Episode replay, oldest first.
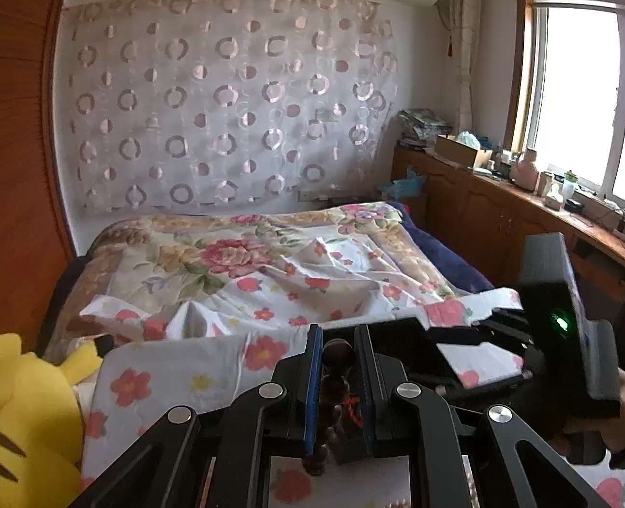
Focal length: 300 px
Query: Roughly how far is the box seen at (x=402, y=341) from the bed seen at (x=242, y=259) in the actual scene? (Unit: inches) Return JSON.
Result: {"value_in": 31.2}
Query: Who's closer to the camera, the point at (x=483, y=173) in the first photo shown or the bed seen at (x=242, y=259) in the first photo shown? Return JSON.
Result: {"value": "bed seen at (x=242, y=259) in the first photo shown"}
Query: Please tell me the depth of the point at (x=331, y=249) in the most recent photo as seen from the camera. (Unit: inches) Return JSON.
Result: {"value_in": 44.0}
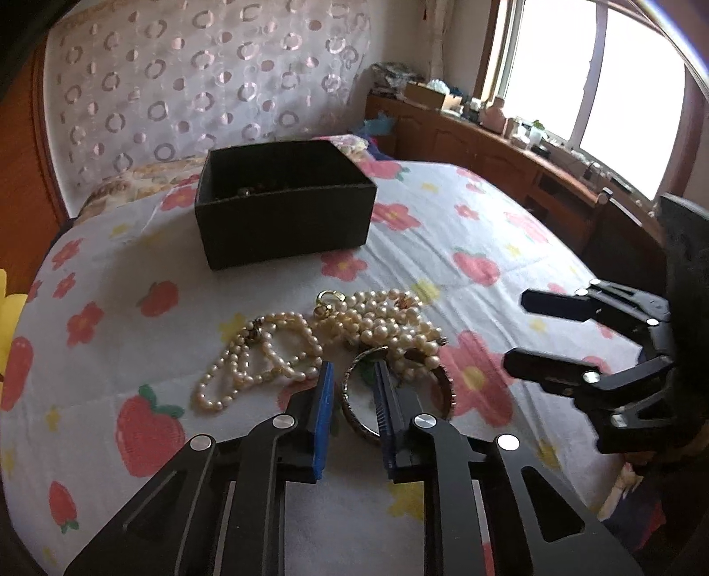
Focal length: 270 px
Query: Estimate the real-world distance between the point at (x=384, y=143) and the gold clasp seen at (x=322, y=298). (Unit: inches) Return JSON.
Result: {"value_in": 72.9}
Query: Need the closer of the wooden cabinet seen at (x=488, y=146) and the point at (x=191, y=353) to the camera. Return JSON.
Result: {"value": "point at (x=191, y=353)"}
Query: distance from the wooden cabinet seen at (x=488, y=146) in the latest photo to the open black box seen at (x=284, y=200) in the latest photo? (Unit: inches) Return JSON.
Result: {"value_in": 56.7}
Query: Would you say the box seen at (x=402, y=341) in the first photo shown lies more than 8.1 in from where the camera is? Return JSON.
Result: {"value": true}
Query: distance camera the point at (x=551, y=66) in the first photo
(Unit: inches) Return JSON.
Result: {"value_in": 46.4}
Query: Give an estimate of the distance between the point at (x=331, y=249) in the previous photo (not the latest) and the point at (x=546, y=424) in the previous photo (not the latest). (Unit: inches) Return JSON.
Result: {"value_in": 40.1}
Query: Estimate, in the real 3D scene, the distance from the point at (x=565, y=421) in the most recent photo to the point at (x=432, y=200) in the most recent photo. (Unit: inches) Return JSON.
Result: {"value_in": 10.9}
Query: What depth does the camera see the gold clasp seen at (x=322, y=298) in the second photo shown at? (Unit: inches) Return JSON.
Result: {"value_in": 6.9}
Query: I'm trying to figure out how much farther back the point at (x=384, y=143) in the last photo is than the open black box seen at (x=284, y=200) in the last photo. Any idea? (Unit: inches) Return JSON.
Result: {"value_in": 58.7}
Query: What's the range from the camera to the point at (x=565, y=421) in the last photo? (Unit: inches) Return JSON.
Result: {"value_in": 5.2}
